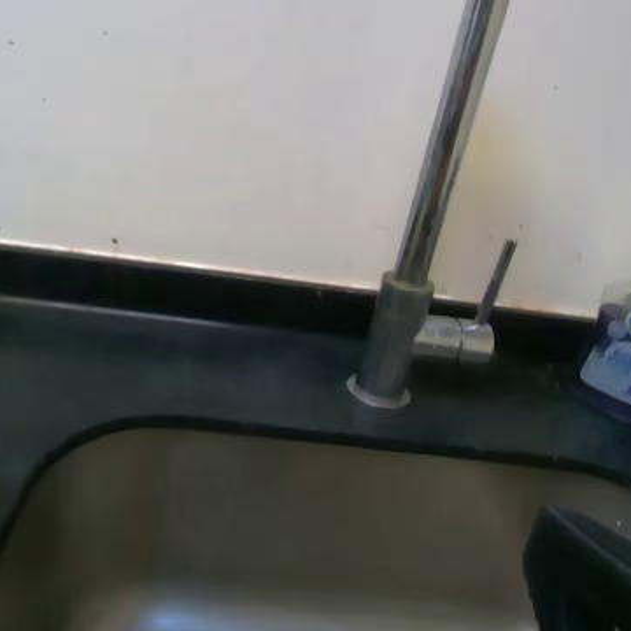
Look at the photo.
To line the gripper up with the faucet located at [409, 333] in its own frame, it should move 11.0 cm to the right and 12.9 cm down.
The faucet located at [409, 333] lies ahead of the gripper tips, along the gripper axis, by 28.7 cm.
